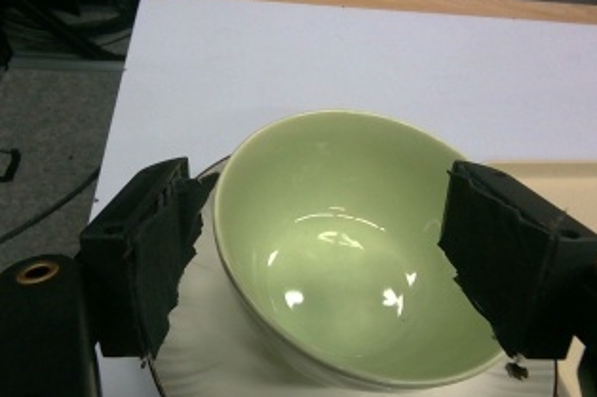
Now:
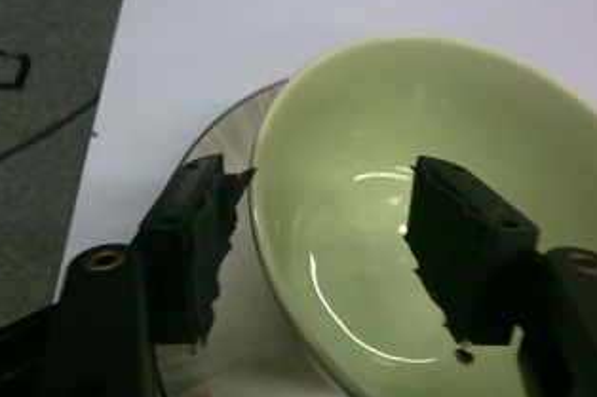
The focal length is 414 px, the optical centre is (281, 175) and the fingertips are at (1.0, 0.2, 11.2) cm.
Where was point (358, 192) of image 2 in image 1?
[309, 231]
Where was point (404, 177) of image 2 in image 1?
[343, 215]
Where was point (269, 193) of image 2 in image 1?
[233, 226]
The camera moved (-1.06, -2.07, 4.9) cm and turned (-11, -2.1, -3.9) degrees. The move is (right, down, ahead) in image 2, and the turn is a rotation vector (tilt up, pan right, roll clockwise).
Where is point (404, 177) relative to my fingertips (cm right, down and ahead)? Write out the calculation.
Match in image 1: (343, 215)
Lens distortion: small
With the camera's turn undone = (343, 215) rotated by (11, 2.1, 3.9) degrees = (358, 140)
Shift in x = 358 - 404 = -46 px
Pixels from centre = 358 - 281 = 77 px
Depth = (focal length * move right - pixels from centre * move ahead) / shift = (414 * (-1.06) - 77 * 4.9) / (-46) = (-438.84 - 377.3) / (-46) = -816.14 / (-46) = 17.7 cm
Right of the camera = (x - centre x) * depth / focal length = (404 - 281) * 17.7 / 414 = 5.3 cm
Down from the camera = (y - centre y) * depth / focal length = (177 - 175) * 17.7 / 414 = 0.1 cm
Offset = (right, down, depth) - fingertips = (5.3, 0.1, 17.7) - (1.0, 0.2, 11.2) = (4.3, -0.1, 6.5) cm
Would closing now pinch that exact spot? no
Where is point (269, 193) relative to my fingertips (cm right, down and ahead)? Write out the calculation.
Match in image 1: (233, 226)
Lens distortion: small
With the camera's turn undone = (233, 226) rotated by (11, 2.1, 3.9) degrees = (248, 143)
Shift in y = 143 - 193 = -50 px
Pixels from centre = 143 - 175 = -32 px
Depth = (focal length * move down - pixels from centre * move ahead) / shift = (414 * (-2.07) - (-32) * 4.9) / (-50) = (-856.98 - (-156.8)) / (-50) = -700.18 / (-50) = 14.0 cm
Right of the camera = (x - centre x) * depth / focal length = (269 - 281) * 14.0 / 414 = -0.4 cm
Down from the camera = (y - centre y) * depth / focal length = (193 - 175) * 14.0 / 414 = 0.6 cm
Offset = (right, down, depth) - fingertips = (-0.4, 0.6, 14.0) - (1.0, 0.2, 11.2) = (-1.4, 0.4, 2.8) cm
Would closing now pinch that exact spot? no
